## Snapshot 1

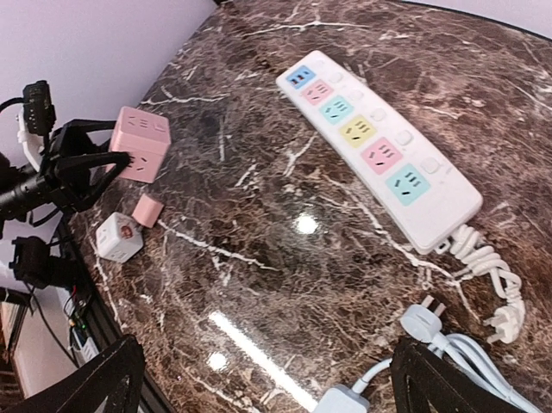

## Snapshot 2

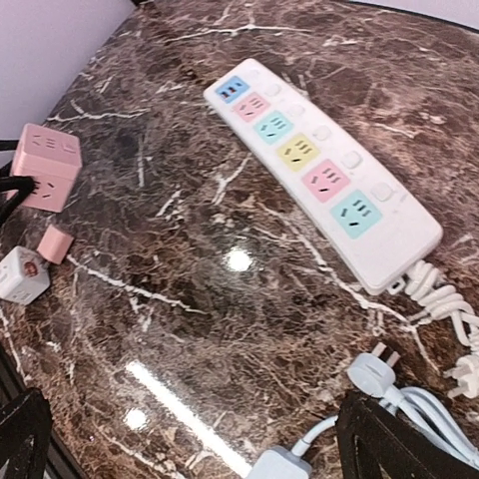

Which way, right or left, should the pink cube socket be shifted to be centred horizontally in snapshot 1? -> right
